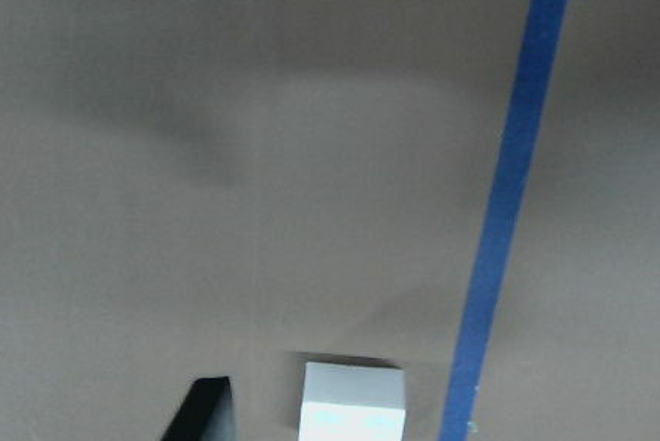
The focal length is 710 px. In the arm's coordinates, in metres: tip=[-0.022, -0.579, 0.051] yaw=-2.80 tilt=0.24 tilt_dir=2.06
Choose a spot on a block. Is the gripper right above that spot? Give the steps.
Block: pixel (352, 423)
Spot straight below the gripper: (431, 243)
Gap right in the picture: about -0.027 m
Gap up in the picture: about -0.054 m
Picture right, in the arm's axes = (cos(yaw), sin(yaw)) = (cos(-2.80), sin(-2.80)) = (-0.942, -0.335)
Picture up, in the arm's axes = (-sin(yaw), cos(yaw)) = (0.335, -0.942)
Move = gap right * picture right + gap up * picture up = -0.027 * (-0.942, -0.335) + (-0.054) * (0.335, -0.942) = (0.007, 0.060) m
Target = tip + move = (-0.022, -0.579) + (0.007, 0.060) = (-0.015, -0.519) m
Distance to move = sqrt(0.007^2 + 0.060^2) = 0.060 m
Lined up (within 0.02 m)? 0.060 >= 0.02, so no
